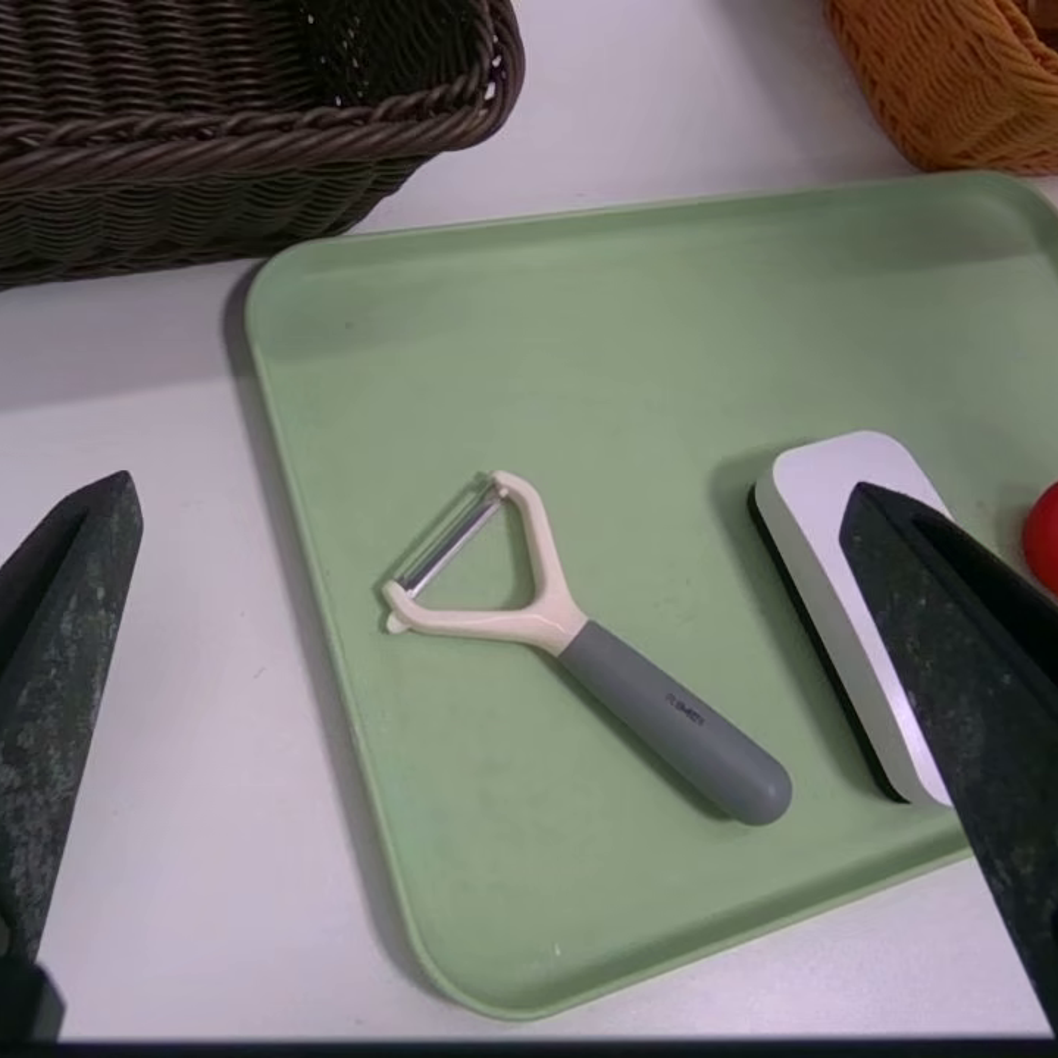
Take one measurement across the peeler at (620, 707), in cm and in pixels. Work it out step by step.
Physical size: about 13.3 cm
Edges: (438, 537), (743, 822)
Apparent size = sqrt((743 - 438)^2 + (822 - 537)^2) = 417 px
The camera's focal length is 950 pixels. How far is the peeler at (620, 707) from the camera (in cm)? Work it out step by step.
Distance = focal length * physical size / apparent size = 950 * 13.3 / 417 = 30.3 cm
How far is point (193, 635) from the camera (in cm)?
30.0
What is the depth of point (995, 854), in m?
0.09
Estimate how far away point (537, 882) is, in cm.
28.9
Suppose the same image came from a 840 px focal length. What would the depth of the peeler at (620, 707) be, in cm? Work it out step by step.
Distance = focal length * physical size / apparent size = 840 * 13.3 / 417 = 26.8 cm
